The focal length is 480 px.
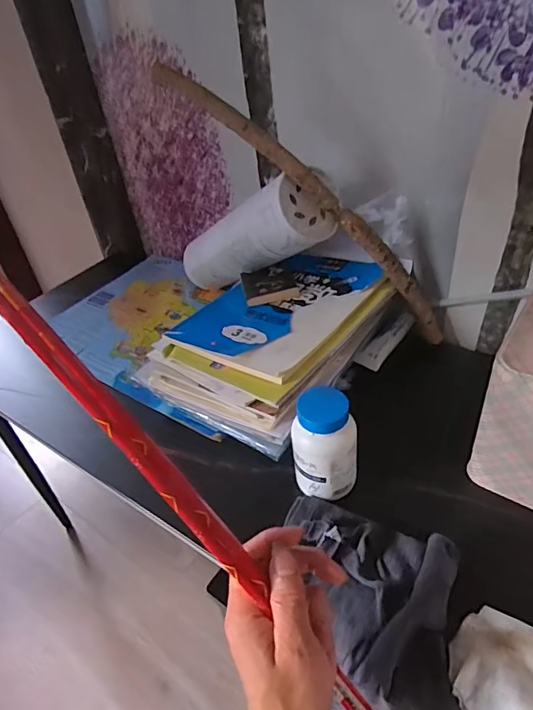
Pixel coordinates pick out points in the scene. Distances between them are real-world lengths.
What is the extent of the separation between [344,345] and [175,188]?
18.17 inches

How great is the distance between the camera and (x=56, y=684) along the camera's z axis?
787 mm

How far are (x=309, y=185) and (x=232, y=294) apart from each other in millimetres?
180

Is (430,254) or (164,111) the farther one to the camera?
(164,111)

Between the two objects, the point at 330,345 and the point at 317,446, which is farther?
the point at 330,345

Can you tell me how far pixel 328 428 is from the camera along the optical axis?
0.428m

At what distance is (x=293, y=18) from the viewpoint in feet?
1.838

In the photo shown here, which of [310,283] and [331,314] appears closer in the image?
[331,314]

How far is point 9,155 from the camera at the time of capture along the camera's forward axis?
1.163 meters

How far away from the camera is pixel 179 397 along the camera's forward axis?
0.556 meters

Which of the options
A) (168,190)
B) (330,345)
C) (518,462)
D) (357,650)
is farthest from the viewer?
(168,190)

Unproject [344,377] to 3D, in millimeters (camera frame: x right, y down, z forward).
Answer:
(99, 28, 602)

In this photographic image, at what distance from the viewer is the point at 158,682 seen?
773 millimetres

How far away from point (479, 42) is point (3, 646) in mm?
1134

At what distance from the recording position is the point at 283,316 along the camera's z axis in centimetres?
59.2

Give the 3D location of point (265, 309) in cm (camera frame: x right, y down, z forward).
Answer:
(-0.2, -5.9, 61.1)

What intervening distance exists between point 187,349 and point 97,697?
621 mm

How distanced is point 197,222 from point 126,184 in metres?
0.170

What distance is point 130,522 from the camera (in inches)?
39.48

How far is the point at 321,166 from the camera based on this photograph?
648 millimetres

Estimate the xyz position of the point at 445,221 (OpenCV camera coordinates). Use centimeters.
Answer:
(21.6, -16.1, 57.7)

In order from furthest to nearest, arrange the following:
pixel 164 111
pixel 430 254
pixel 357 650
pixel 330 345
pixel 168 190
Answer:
pixel 168 190, pixel 164 111, pixel 430 254, pixel 330 345, pixel 357 650

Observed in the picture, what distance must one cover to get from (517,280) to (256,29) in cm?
42.9
